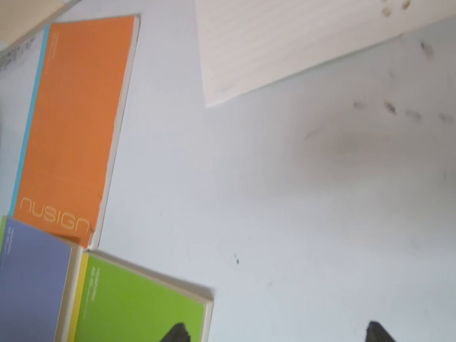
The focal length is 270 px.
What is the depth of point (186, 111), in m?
0.226
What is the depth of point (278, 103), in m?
0.195
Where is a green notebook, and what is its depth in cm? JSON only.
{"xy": [129, 307], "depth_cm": 23.0}
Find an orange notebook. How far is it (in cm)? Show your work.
Position in the image: (87, 50)
Edges: (52, 234), (93, 20)
Size in the image = √((93 − 52)² + (234 − 20)²) = 218 px
Actual size ≈ 21.5 cm
Depth = focal length × actual size / size in the image = 270 × 21.5 / 218 = 26.6 cm
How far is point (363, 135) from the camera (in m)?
0.171
